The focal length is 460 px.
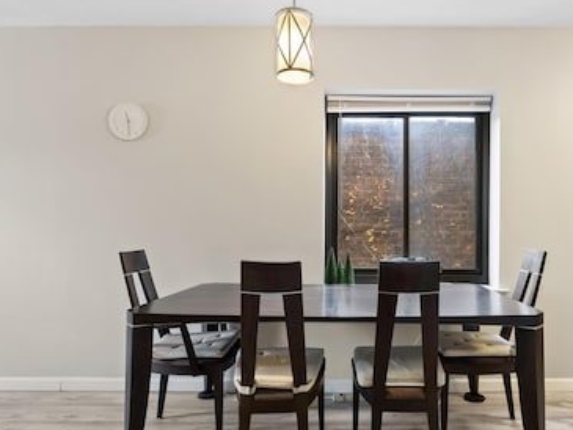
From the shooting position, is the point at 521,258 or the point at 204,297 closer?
the point at 204,297

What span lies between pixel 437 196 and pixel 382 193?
1.37 ft

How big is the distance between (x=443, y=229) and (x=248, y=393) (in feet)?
6.83

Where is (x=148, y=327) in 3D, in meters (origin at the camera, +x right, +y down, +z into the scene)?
(-0.57, 0.48, 2.05)

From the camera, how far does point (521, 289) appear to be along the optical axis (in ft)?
8.06

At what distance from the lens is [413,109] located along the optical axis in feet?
10.9

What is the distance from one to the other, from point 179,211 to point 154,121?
65cm

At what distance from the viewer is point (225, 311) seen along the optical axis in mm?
2020

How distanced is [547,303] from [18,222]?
3702 mm

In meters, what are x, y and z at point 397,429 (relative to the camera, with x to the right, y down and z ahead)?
(0.63, 1.20, 2.49)

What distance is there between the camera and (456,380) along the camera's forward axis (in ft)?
9.92

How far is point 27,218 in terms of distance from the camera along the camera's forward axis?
11.3ft

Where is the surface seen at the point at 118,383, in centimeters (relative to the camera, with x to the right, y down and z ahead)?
(-112, 115, 328)

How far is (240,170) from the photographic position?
327 cm

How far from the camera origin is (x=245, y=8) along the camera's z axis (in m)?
3.04

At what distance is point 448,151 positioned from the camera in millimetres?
3377

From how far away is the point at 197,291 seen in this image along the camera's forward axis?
105 inches

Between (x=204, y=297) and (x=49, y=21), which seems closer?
(x=204, y=297)

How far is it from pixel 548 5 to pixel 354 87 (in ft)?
4.34

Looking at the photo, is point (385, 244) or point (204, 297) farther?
point (385, 244)

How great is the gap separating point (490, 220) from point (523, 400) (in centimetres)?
166
